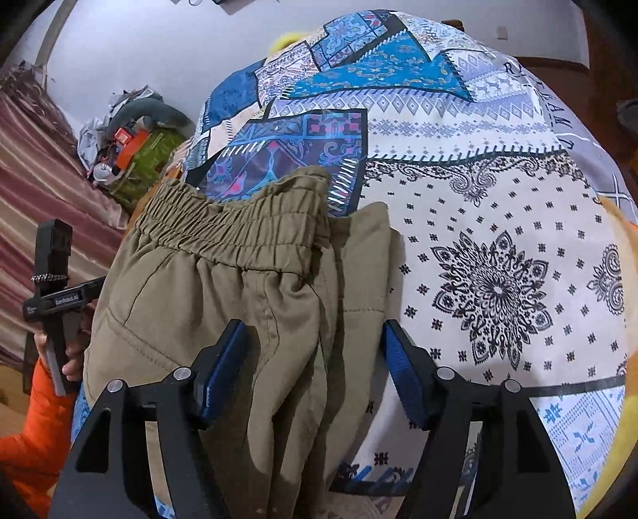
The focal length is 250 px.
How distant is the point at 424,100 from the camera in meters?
0.221

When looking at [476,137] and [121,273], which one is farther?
[476,137]

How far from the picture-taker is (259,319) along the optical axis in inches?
4.60

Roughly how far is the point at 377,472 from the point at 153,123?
187.1 centimetres

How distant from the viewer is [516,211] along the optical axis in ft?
0.473

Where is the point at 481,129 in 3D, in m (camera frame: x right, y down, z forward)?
(0.183, -0.147, 0.190)

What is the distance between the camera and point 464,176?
0.636 feet

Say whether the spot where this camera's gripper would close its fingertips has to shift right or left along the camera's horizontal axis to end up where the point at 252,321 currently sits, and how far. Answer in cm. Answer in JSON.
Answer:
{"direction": "left", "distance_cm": 3.1}

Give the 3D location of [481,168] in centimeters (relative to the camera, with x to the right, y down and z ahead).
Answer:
(16.2, -9.2, 18.2)

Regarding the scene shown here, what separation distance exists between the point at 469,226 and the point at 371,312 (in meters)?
0.133

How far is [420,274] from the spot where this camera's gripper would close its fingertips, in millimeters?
72

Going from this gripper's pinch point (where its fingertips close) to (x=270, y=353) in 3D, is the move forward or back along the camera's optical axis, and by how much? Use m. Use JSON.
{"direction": "back", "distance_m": 0.025}

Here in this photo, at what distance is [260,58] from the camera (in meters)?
1.026

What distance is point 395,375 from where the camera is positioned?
0.088 metres

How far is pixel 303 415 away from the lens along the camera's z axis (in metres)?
0.085

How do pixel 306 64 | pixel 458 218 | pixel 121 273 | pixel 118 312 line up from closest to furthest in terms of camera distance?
pixel 118 312, pixel 121 273, pixel 458 218, pixel 306 64

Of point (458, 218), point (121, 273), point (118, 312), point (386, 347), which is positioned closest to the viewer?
point (386, 347)

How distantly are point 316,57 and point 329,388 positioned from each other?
0.654 meters

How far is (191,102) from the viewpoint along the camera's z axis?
124.2 centimetres

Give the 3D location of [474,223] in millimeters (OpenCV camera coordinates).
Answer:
(137, -35, 174)

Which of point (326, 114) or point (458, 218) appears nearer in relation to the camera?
point (458, 218)

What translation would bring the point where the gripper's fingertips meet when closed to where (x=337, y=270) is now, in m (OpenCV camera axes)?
(0.012, -0.033, 0.002)

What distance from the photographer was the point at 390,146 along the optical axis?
0.235m

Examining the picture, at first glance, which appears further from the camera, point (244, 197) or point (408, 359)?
point (244, 197)

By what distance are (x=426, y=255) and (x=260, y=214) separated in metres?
0.109

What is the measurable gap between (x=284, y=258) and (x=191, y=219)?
95 millimetres

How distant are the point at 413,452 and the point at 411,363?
4.7 cm
